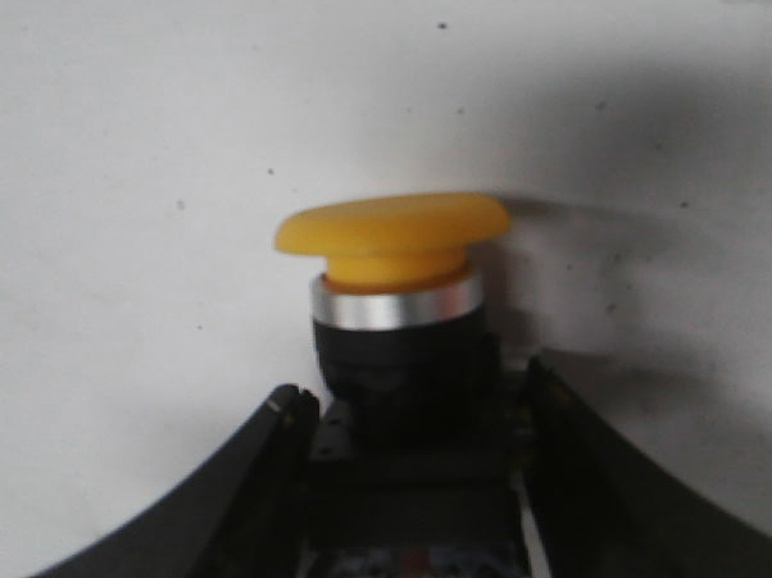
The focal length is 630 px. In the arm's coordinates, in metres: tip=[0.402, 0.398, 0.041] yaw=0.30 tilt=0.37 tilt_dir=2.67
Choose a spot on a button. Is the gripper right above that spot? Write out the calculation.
Button: pixel (395, 299)
Going straight down, the gripper lands at: (422, 428)
Error right in the image ≈ 0.002 m
Error up in the image ≈ 0.028 m
Image right, in the arm's axes = (cos(yaw), sin(yaw)) = (cos(0.30), sin(0.30)) = (0.955, 0.296)
Image up, in the arm's axes = (-sin(yaw), cos(yaw)) = (-0.296, 0.955)
Move = error right × image right + error up × image up = 0.002 × (0.955, 0.296) + 0.028 × (-0.296, 0.955) = (-0.006, 0.027) m
Target = tip + move = (0.402, 0.398) + (-0.006, 0.027) = (0.396, 0.425) m
Length of the move = √((-0.006)² + 0.027²) = 0.028 m
Lined up (within 0.02 m)? 0.028 ≥ 0.02, so no
